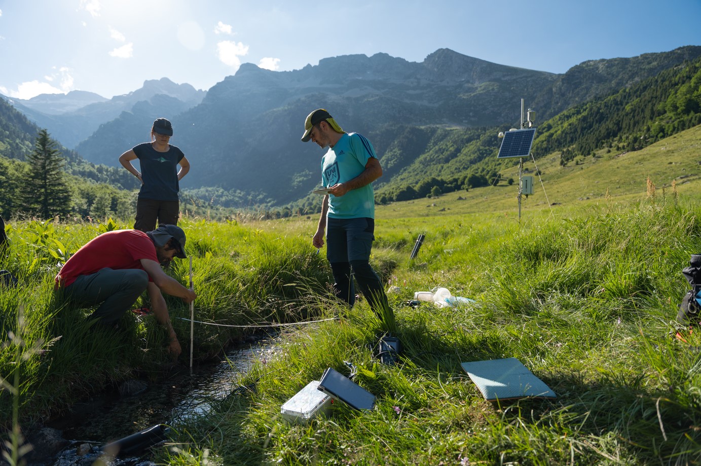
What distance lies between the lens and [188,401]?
3.63m

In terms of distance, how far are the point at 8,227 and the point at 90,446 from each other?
502 cm

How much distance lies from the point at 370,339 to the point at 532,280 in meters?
2.12

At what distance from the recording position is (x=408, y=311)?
4.39 m

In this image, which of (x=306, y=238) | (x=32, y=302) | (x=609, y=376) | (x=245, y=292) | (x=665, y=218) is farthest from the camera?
(x=306, y=238)

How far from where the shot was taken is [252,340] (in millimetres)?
5461

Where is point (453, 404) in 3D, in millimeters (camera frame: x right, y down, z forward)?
(651, 1088, 2391)

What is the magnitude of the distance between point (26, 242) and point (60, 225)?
2.88 meters

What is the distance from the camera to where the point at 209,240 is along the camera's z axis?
23.7 ft

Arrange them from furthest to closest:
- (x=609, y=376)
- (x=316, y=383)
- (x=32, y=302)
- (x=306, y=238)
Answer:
(x=306, y=238)
(x=32, y=302)
(x=316, y=383)
(x=609, y=376)

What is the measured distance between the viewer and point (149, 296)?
14.9 ft

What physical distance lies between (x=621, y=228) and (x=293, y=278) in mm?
4856

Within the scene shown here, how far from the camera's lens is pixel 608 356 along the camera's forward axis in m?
2.61

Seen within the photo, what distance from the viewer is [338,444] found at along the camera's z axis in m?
2.32

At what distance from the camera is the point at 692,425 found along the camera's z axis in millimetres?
1819

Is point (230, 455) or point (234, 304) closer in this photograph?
point (230, 455)

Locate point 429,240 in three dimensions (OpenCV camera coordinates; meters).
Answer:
(2.41, 0.22, 11.50)

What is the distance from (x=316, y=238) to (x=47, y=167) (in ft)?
238

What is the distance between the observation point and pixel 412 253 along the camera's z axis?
8.66m

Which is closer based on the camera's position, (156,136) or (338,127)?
(338,127)

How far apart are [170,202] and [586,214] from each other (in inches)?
267

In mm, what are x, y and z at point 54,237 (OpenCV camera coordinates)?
(-4350, 60, 5559)

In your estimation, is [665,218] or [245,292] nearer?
[665,218]
